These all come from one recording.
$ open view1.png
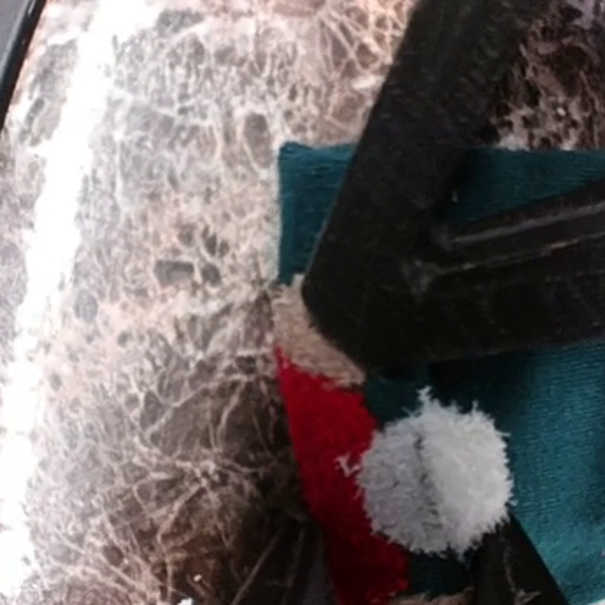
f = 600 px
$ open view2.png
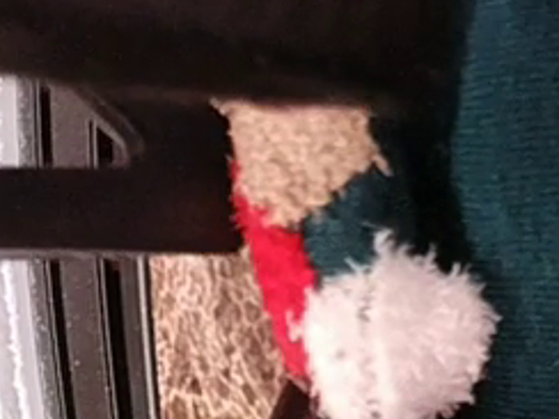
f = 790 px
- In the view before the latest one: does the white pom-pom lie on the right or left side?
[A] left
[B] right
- B
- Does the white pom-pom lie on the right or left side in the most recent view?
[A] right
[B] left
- A
